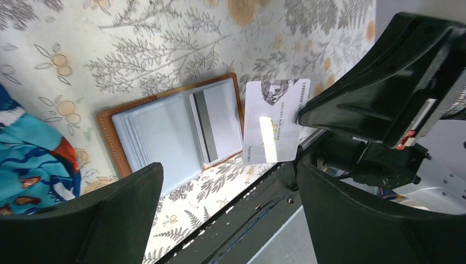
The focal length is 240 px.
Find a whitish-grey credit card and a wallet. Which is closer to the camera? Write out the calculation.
Whitish-grey credit card: at (276, 96), depth ≈ 19.5 cm
Wallet: at (177, 128), depth ≈ 24.3 cm
Compare the depths: 19.5 < 24.3
Closer: whitish-grey credit card
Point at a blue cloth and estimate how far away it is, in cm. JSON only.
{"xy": [39, 167], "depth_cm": 16.7}
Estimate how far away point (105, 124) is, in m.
0.20
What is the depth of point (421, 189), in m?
0.34
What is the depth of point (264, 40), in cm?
31.2
